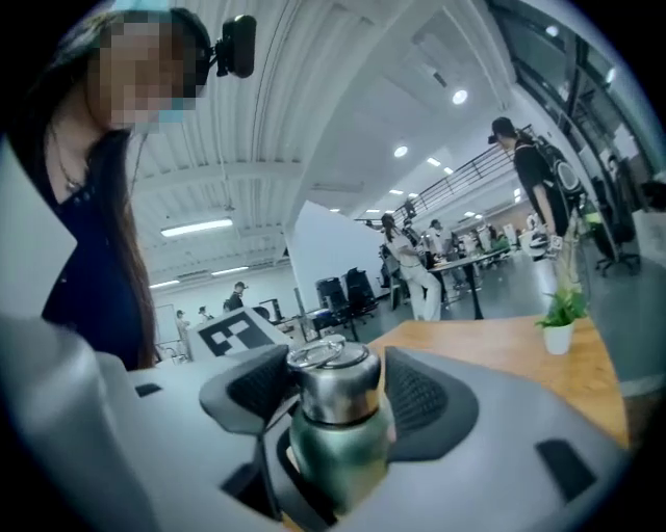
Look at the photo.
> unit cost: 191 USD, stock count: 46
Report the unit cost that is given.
The unit cost is 191 USD.
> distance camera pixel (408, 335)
About 0.80 m.
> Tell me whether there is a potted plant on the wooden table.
Yes, there is a small green plant in a white pot on the table.
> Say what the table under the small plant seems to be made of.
Light brown wood
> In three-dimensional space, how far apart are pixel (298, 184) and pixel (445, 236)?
It's about 3.03 m.
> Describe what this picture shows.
A gripper holds a green bottle with a metallic top near a wooden table, in a large bright workspace where several people are standing.
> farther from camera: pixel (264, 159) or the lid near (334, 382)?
Pixel (264, 159) is the more distant one.
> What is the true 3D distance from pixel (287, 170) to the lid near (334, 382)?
Roughly 2.28 m.
